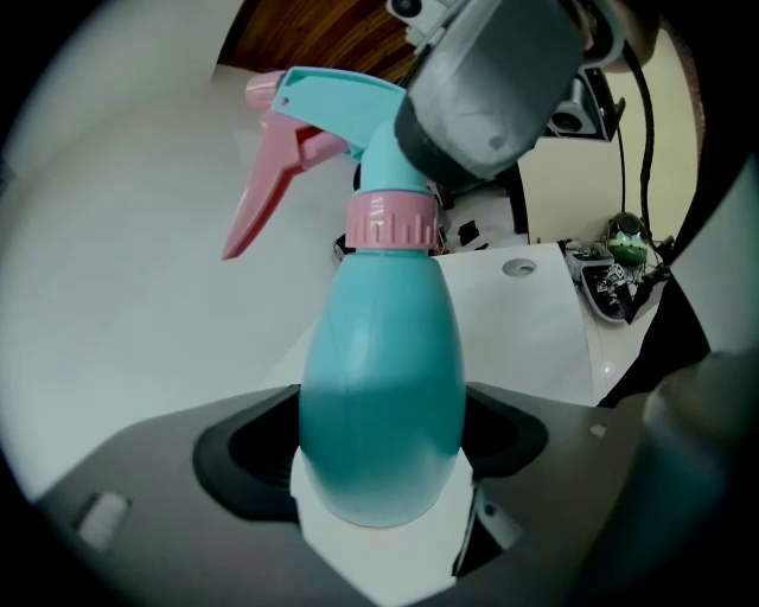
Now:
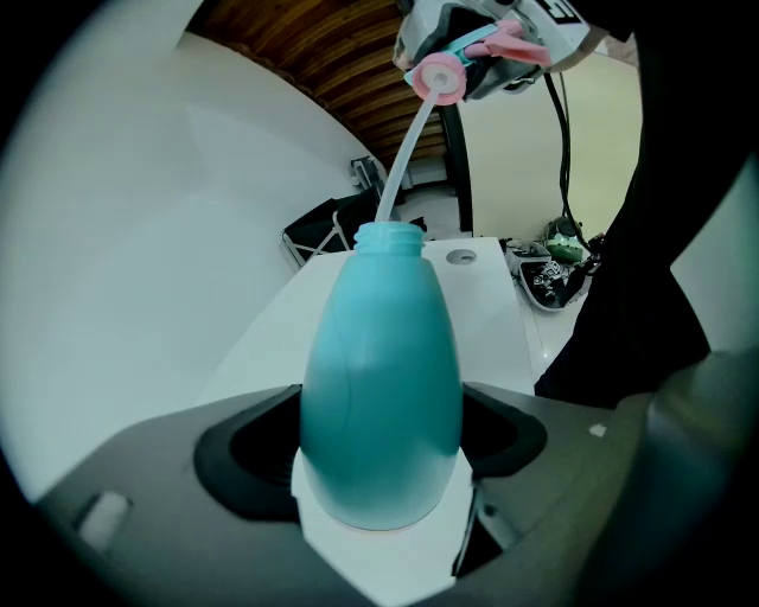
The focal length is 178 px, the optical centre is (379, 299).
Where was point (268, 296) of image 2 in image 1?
[321, 304]
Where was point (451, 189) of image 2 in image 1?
[501, 188]
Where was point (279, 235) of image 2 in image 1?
[330, 246]
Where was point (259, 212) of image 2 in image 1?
[311, 226]
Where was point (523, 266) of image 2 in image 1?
[585, 270]
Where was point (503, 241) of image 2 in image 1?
[562, 243]
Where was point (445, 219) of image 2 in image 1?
[497, 222]
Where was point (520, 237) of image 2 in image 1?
[579, 238]
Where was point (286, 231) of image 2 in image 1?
[337, 243]
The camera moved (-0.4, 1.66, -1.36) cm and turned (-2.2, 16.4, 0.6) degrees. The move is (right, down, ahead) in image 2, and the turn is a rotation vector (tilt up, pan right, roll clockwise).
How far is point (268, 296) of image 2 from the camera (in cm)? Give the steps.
Same point in image 1: (321, 304)
Lens distortion: too large to triangulate
Estimated depth ≈ 111.0 cm
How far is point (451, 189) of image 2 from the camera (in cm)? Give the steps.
Same point in image 1: (501, 188)
Lens distortion: too large to triangulate
Estimated depth ≈ 344.1 cm
